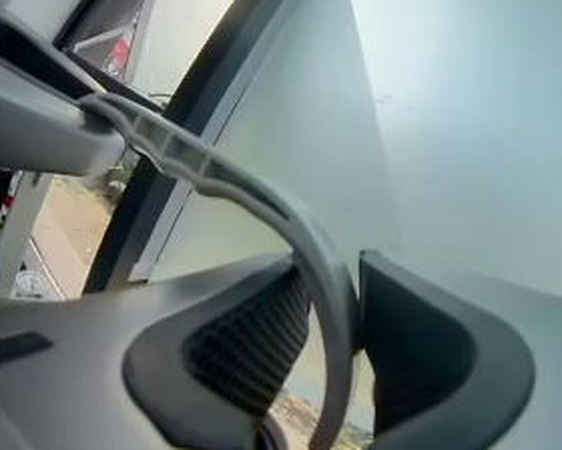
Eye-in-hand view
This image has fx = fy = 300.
How far back from the lens is the point at x=85, y=49?
1.052 m
Tell me how far it is between the point at x=173, y=87 and the point at x=382, y=181.
0.876 m
camera to the point at x=205, y=67 distance pls
0.603 m
Could you estimate how far the point at x=173, y=87 is from the camera?
1.038 m
is the point at x=302, y=121 further away than 0.4 m from cam
Yep
In this picture, how far from the camera is the point at x=492, y=73?
0.450 m
